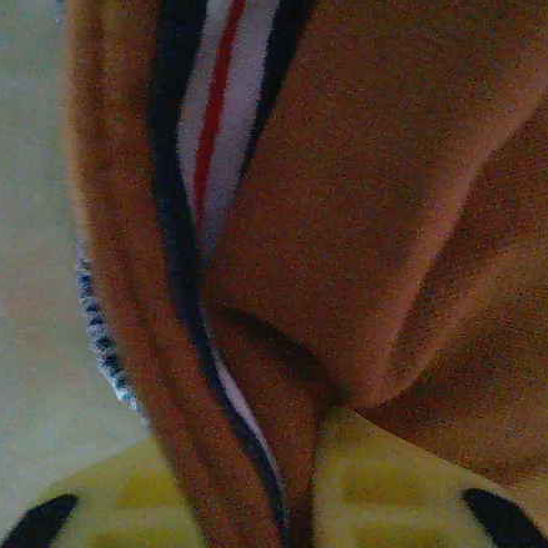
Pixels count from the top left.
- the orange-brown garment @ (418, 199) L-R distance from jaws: Right: 1.1 inches
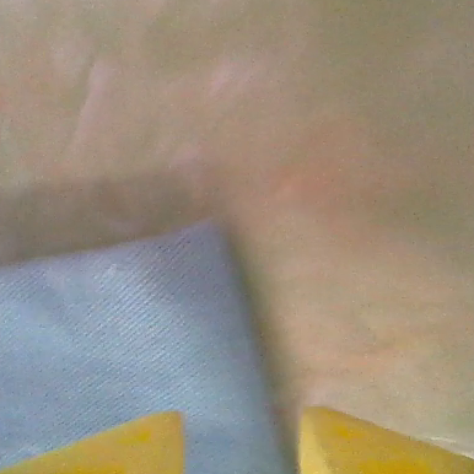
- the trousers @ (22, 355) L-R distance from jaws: Left: 2.8 inches
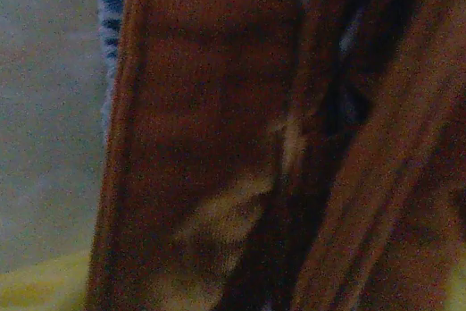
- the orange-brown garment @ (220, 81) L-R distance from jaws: Left: 0.5 inches
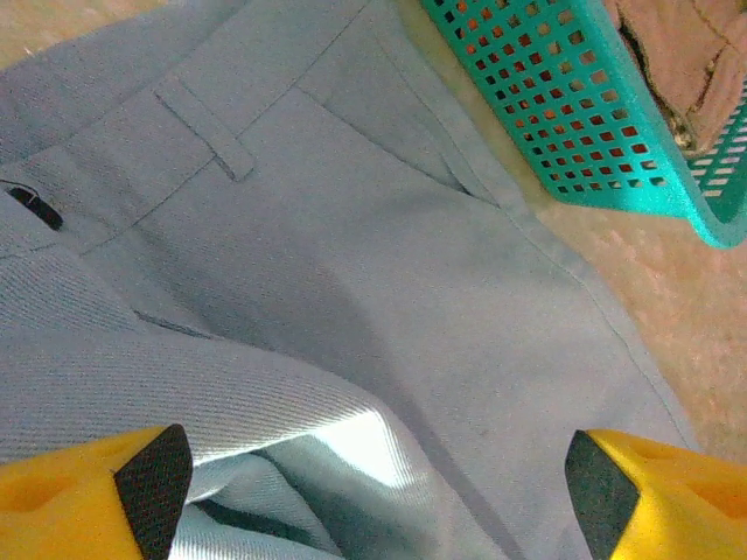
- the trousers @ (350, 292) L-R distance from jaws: Left: 0.6 inches
